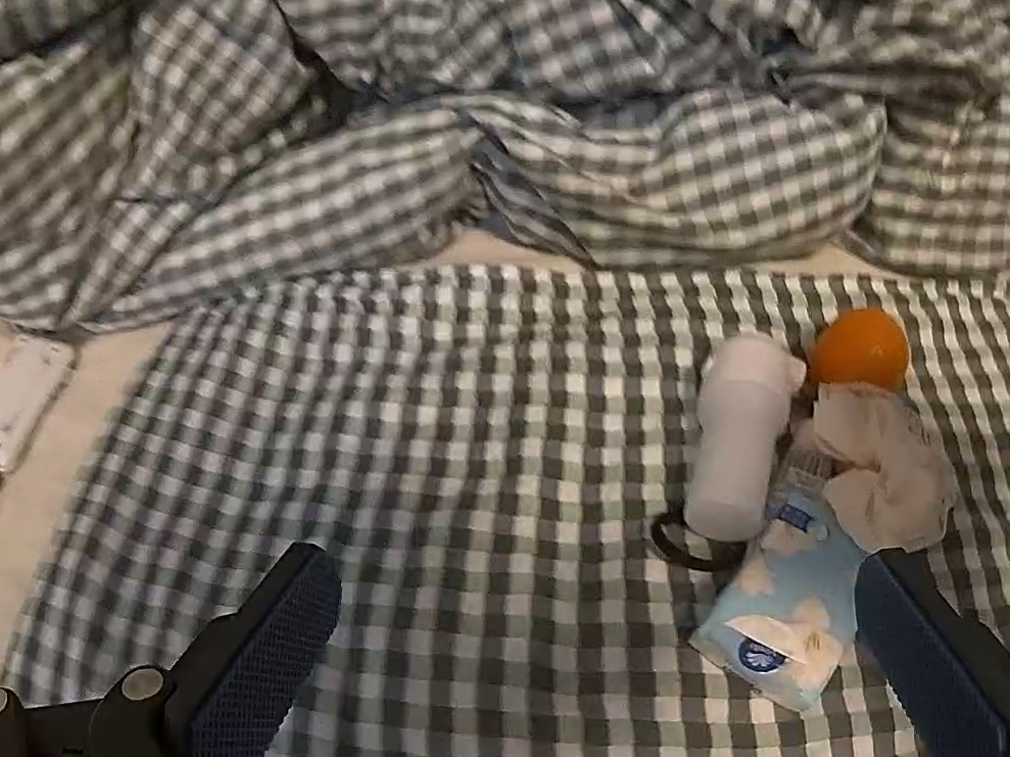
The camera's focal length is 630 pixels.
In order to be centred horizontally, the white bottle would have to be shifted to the left.
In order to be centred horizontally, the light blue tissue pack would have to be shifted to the left.
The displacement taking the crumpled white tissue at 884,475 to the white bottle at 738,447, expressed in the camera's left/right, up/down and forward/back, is 0.057 m to the left, 0.010 m up and 0.025 m forward.
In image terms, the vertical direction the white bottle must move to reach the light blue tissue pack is down.
